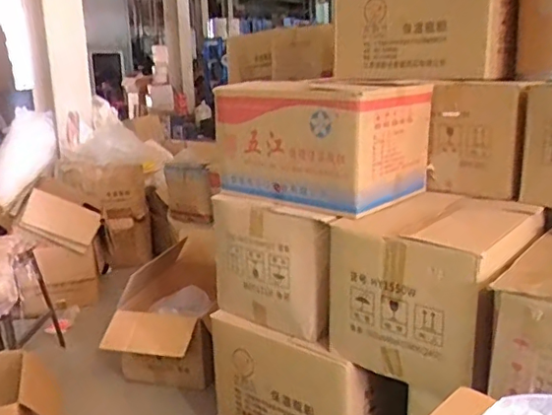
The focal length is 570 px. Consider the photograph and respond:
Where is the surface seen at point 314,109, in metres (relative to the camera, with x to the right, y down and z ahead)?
(0.108, -0.275, 1.609)

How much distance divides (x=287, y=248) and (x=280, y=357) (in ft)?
1.170

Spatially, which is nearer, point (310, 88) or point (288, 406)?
point (310, 88)

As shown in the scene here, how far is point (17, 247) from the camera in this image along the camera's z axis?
2.375 m

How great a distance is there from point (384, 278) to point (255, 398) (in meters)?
0.674

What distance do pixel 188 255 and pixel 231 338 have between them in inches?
40.16

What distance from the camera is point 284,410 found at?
182.8 cm

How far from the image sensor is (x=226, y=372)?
197.3cm

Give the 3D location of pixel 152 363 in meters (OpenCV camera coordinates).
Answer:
(-0.535, 0.671, 2.458)

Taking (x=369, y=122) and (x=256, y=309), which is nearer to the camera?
(x=369, y=122)

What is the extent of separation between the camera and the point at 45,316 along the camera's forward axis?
263.6cm

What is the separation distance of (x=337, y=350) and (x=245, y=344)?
1.139 feet

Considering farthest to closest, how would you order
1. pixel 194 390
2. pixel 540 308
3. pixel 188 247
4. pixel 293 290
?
pixel 188 247 > pixel 194 390 > pixel 293 290 > pixel 540 308

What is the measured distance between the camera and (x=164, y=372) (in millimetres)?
2428

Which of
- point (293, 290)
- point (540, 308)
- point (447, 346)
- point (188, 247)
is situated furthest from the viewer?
point (188, 247)

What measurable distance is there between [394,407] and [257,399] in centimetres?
47.8

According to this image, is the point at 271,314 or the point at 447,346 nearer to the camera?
the point at 447,346

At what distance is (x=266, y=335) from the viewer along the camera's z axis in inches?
71.68

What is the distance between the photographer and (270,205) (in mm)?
1766

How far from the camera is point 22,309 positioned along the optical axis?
2.609 m

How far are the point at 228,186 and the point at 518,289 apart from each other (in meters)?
0.958

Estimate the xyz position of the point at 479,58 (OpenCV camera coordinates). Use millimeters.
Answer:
(702, -512, 1965)

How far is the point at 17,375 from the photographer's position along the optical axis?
198.6 cm
